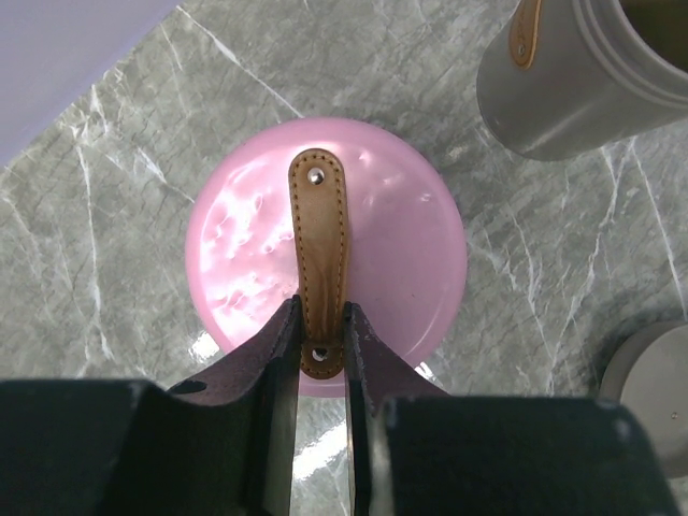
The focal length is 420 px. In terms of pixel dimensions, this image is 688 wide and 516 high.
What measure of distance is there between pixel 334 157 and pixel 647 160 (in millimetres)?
275

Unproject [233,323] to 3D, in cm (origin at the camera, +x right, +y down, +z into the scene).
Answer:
(-4.0, 2.3, 15.6)

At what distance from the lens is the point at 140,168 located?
0.31m

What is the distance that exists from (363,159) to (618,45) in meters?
0.11

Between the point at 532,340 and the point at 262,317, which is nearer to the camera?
the point at 262,317

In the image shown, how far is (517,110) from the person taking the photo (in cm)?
25.5

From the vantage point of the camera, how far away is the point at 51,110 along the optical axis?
30.8cm

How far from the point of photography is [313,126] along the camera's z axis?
0.491ft

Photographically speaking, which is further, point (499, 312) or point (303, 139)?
point (499, 312)

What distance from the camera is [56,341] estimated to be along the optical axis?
32.6 cm

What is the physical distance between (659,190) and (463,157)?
0.14 meters

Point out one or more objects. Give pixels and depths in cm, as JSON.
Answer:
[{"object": "brown strap", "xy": [319, 226], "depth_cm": 14.6}]

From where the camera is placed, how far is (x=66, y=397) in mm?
34

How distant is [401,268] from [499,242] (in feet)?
0.61

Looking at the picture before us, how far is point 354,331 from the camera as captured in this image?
0.11 metres

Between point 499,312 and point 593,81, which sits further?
point 499,312

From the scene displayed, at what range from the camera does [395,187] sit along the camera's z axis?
15.0cm

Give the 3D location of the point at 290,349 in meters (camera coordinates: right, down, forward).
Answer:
(-0.012, 0.021, 0.098)
